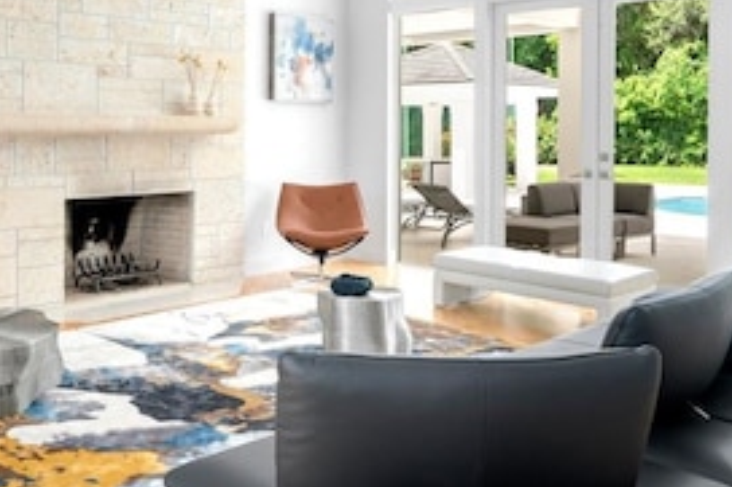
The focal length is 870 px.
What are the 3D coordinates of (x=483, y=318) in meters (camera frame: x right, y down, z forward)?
(0.71, 0.44, 5.72)

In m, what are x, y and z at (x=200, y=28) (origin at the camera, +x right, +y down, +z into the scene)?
(-1.23, -1.60, 6.19)

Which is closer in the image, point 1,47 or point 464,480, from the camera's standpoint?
point 464,480

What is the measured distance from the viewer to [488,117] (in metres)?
6.94

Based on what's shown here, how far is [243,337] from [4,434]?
1.76 meters

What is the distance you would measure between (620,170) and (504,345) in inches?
76.5

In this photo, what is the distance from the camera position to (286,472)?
1999mm

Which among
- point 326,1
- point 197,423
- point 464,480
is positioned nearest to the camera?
point 464,480

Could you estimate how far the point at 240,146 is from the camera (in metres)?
6.58

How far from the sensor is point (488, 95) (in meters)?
6.92

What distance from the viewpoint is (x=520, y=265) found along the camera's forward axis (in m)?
5.43

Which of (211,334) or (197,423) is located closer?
(197,423)

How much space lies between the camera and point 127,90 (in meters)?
5.76

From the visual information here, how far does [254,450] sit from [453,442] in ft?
2.17

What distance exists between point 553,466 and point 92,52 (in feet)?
14.9

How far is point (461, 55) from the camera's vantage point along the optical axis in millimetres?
7069

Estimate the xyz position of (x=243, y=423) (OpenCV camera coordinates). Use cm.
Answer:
(-52, 72, 367)

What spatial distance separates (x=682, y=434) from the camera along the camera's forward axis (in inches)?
104

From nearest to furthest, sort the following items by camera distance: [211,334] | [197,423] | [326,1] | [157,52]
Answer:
[197,423], [211,334], [157,52], [326,1]

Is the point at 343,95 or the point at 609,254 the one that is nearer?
the point at 609,254

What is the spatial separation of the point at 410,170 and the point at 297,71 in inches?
51.2

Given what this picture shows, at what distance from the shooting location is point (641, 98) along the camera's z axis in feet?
20.1

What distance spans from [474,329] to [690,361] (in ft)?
9.03
